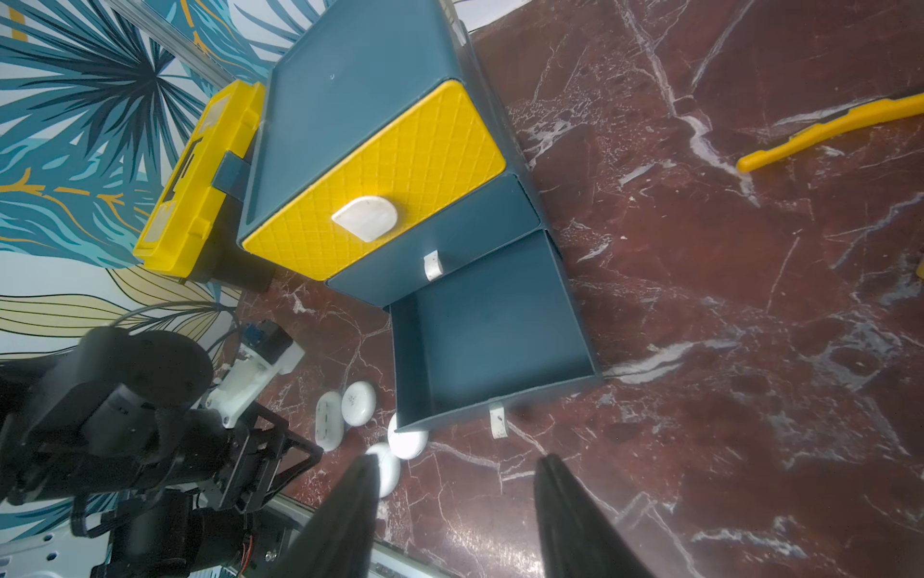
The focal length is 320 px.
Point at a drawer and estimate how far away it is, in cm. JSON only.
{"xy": [492, 217], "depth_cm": 25.6}
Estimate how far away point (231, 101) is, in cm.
57.4
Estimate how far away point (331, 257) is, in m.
0.262
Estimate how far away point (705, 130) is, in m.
0.308
